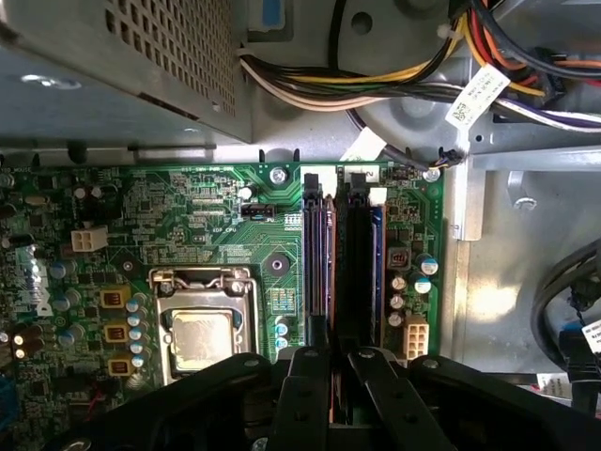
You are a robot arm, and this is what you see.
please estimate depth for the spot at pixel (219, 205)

~0.179 meters

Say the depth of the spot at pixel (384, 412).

~0.082 meters

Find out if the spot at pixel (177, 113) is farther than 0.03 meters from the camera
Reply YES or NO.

YES

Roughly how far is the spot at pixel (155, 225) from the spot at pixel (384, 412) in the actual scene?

~0.140 meters

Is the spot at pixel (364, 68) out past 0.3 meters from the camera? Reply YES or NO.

NO

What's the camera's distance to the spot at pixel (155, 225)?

~0.181 meters

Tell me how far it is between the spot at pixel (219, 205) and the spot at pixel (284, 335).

~0.073 meters

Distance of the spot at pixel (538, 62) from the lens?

~0.094 meters

